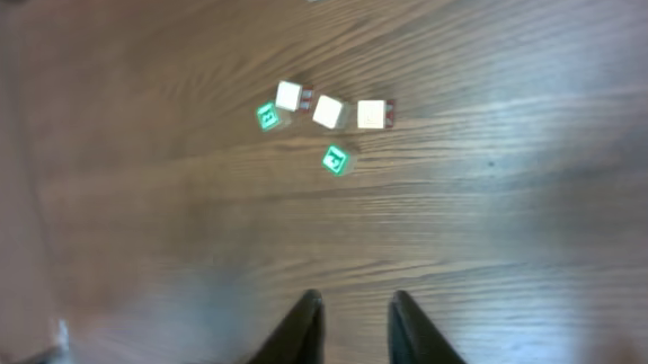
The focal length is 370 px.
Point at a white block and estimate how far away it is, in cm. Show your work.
Position in the image: (330, 108)
Opposite edges: (325, 126), (334, 100)
Size in pixels = sqrt((334 - 325)^2 + (126 - 100)^2) = 28 px
Actual size: about 3.2 cm
Distance = focal length * actual size / size in pixels = 370 * 3.2 / 28 = 42.3 cm
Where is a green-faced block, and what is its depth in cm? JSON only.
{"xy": [336, 160], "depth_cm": 42.4}
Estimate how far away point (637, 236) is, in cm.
32.7
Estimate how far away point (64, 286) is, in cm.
80.5
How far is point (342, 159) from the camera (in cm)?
42.1
